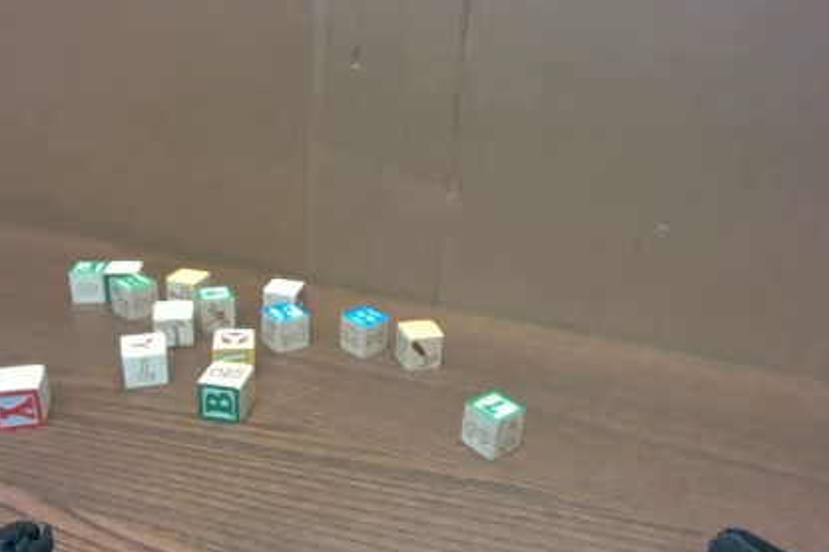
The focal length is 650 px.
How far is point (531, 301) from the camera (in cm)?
62.7
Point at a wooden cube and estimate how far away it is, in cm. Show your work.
Location: (228, 383)
Edge pixels: (226, 363), (226, 421)
Span in the image = 421 - 363 = 58 px
Real span ~ 4.0 cm
Distance from the camera = focal length * real span / span in the image = 650 * 4.0 / 58 = 44.8 cm
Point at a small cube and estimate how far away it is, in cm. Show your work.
Location: (20, 383)
Edge pixels: (15, 368), (21, 427)
Span in the image = sqrt((21 - 15)**2 + (427 - 368)**2) = 59 px
Real span ~ 3.9 cm
Distance from the camera = focal length * real span / span in the image = 650 * 3.9 / 59 = 43.0 cm
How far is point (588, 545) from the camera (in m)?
0.361
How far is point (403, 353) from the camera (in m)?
0.528
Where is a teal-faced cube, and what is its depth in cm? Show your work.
Location: (365, 323)
Edge pixels: (364, 305), (364, 357)
Span in the image = 357 - 305 = 52 px
Real span ~ 4.3 cm
Distance from the camera = focal length * real span / span in the image = 650 * 4.3 / 52 = 53.8 cm
